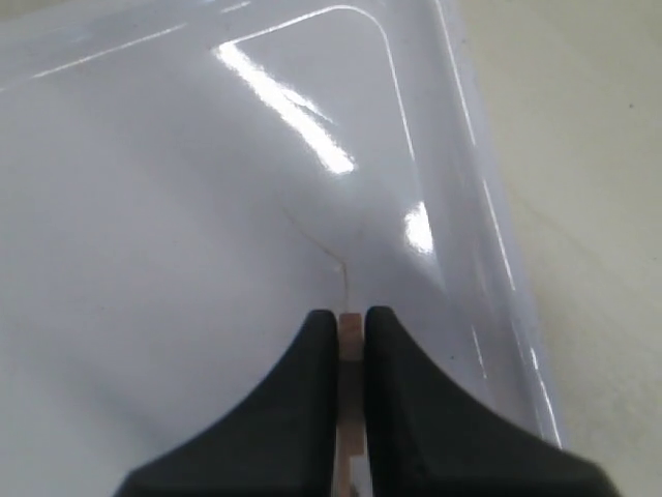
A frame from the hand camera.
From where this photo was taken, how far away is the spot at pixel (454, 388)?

The camera is 8.0 centimeters from the spot at pixel (454, 388).

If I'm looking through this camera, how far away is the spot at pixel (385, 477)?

The camera is 7.6 centimeters from the spot at pixel (385, 477).

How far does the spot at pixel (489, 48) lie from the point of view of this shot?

Roughly 15.0 centimeters.

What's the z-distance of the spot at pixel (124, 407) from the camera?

Roughly 15.8 centimeters from the viewpoint.

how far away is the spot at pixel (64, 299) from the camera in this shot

It's 15.8 centimeters away.

